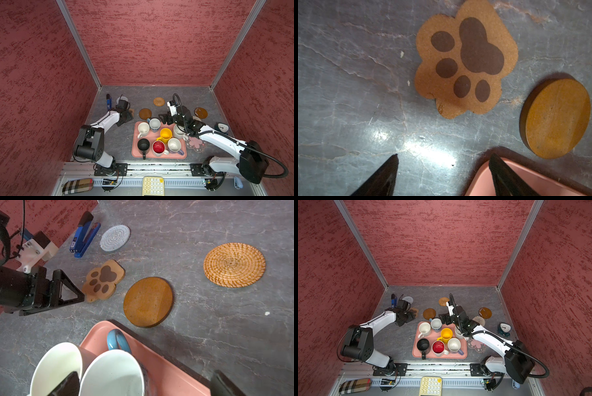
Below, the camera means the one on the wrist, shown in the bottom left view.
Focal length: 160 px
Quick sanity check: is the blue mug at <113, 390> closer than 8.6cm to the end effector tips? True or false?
false
